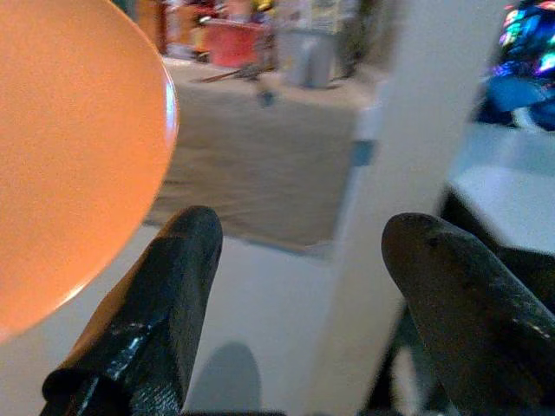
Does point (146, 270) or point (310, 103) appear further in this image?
point (310, 103)

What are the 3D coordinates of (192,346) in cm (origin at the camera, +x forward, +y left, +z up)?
(7.6, 1.8, -3.0)

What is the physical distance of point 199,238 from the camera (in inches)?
3.24

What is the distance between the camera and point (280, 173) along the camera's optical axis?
438 mm

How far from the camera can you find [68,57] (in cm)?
23.0

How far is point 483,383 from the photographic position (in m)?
0.065

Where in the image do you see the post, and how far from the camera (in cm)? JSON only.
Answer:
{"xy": [408, 131], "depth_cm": 39.0}

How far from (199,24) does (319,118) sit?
552 mm

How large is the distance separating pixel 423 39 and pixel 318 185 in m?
0.191

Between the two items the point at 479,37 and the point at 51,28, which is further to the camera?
the point at 479,37

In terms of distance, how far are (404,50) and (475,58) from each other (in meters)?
0.069

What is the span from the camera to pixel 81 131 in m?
0.227

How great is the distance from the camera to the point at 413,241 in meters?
0.088

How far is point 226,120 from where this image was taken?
0.423 m

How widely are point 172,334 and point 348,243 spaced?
1.384 ft

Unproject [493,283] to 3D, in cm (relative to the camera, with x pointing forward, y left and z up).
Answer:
(6.5, -4.1, -1.5)

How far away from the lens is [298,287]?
0.514 meters

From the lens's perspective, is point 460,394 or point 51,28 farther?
point 51,28

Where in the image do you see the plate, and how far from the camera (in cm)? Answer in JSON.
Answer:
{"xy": [75, 165], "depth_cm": 22.1}
